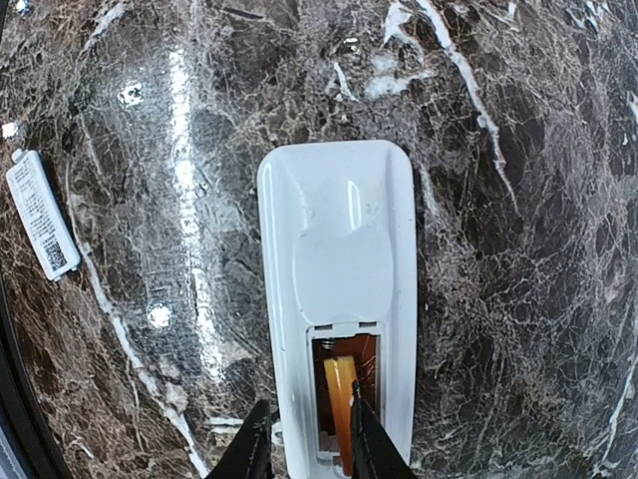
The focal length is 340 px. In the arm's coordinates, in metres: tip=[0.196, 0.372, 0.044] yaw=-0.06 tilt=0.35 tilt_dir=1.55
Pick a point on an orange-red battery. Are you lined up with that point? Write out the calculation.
Orange-red battery: at (340, 399)
Going straight down, the gripper lands at: (311, 396)
Gap right in the image: about 0.009 m
Gap up in the image: about 0.002 m
Image right, in the arm's axes = (cos(yaw), sin(yaw)) = (cos(-0.06), sin(-0.06)) = (0.998, -0.060)
Image up, in the arm's axes = (-sin(yaw), cos(yaw)) = (0.060, 0.998)
Move = gap right * image right + gap up * image up = 0.009 * (0.998, -0.060) + 0.002 * (0.060, 0.998) = (0.009, 0.001) m
New position = tip + move = (0.196, 0.372) + (0.009, 0.001) = (0.205, 0.373) m
Distance to move = sqrt(0.009^2 + 0.001^2) = 0.009 m
Lined up (within 0.02 m)? 0.009 < 0.02, so yes
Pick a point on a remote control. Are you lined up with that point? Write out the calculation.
Remote control: at (340, 260)
Going straight down, the gripper lands at: (311, 396)
Gap right in the image: about 0.008 m
Gap up in the image: about 0.046 m
Image right, in the arm's axes = (cos(yaw), sin(yaw)) = (cos(-0.06), sin(-0.06)) = (0.998, -0.060)
Image up, in the arm's axes = (-sin(yaw), cos(yaw)) = (0.060, 0.998)
Move = gap right * image right + gap up * image up = 0.008 * (0.998, -0.060) + 0.046 * (0.060, 0.998) = (0.011, 0.045) m
New position = tip + move = (0.196, 0.372) + (0.011, 0.045) = (0.207, 0.417) m
Distance to move = sqrt(0.011^2 + 0.045^2) = 0.046 m
Lined up (within 0.02 m)? 0.046 >= 0.02, so no
